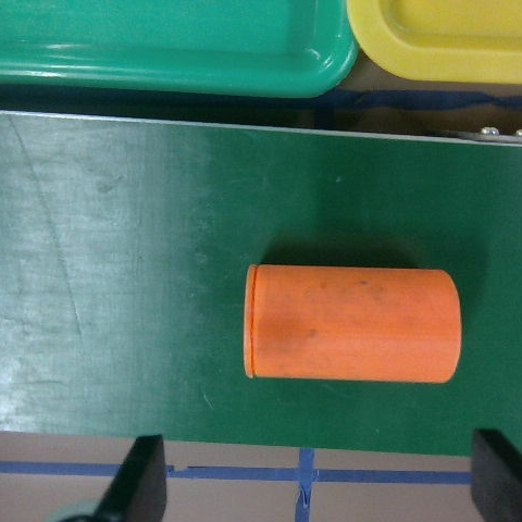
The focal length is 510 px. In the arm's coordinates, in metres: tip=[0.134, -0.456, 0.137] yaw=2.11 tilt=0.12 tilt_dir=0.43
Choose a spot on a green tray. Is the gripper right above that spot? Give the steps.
Green tray: pixel (255, 48)
Where the gripper would land: (308, 380)
Error right in the picture ≈ -0.023 m
Error up in the picture ≈ 0.139 m
Picture right, in the arm's axes = (cos(yaw), sin(yaw)) = (cos(2.11), sin(2.11)) = (-0.513, 0.858)
Picture up, in the arm's axes = (-sin(yaw), cos(yaw)) = (-0.858, -0.513)
Move = error right × picture right + error up × picture up = -0.023 × (-0.513, 0.858) + 0.139 × (-0.858, -0.513) = (-0.107, -0.091) m
Goal = tip + move = (0.134, -0.456) + (-0.107, -0.091) = (0.027, -0.547) m
Length of the move = √((-0.107)² + (-0.091)²) = 0.140 m
Lined up (within 0.02 m)? 0.140 ≥ 0.02, so no
